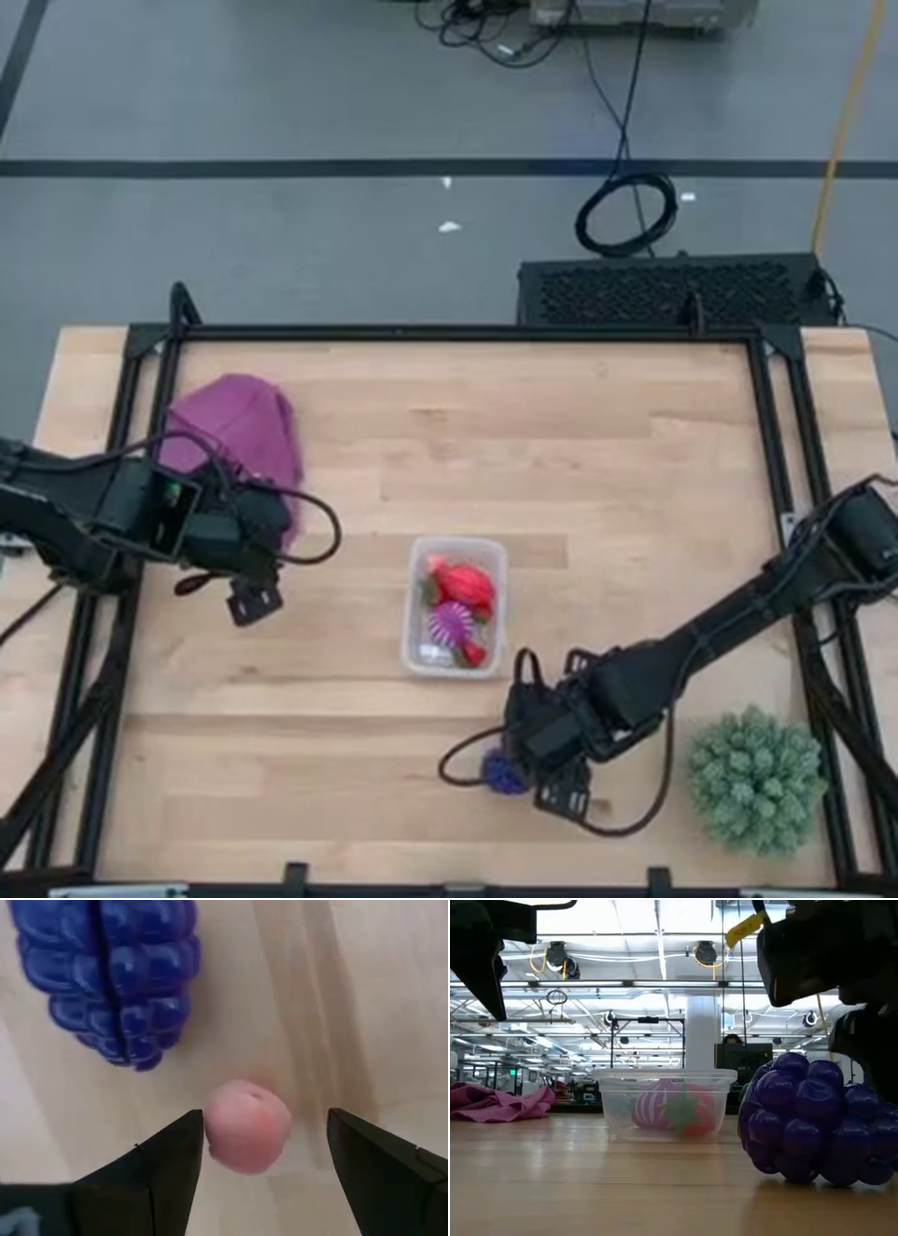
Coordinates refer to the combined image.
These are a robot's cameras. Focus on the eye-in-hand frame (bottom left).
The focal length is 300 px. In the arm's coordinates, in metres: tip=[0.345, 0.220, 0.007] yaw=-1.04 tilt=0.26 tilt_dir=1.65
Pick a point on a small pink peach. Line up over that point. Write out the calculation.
Small pink peach: at (248, 1127)
Spot straight below the gripper: (264, 1121)
Gap right in the image ≈ -0.004 m
Gap up in the image ≈ 0.001 m
Image right, in the arm's axes = (cos(yaw), sin(yaw)) = (cos(-1.04), sin(-1.04)) = (0.506, -0.862)
Image up, in the arm's axes = (-sin(yaw), cos(yaw)) = (0.862, 0.506)
Move = gap right × image right + gap up × image up = -0.004 × (0.506, -0.862) + 0.001 × (0.862, 0.506) = (-0.001, 0.004) m
Goal = tip + move = (0.345, 0.220) + (-0.001, 0.004) = (0.344, 0.224) m
Length of the move = √((-0.001)² + 0.004²) = 0.004 m
Lined up to begin with (within 0.02 m)? 0.004 < 0.02, so yes
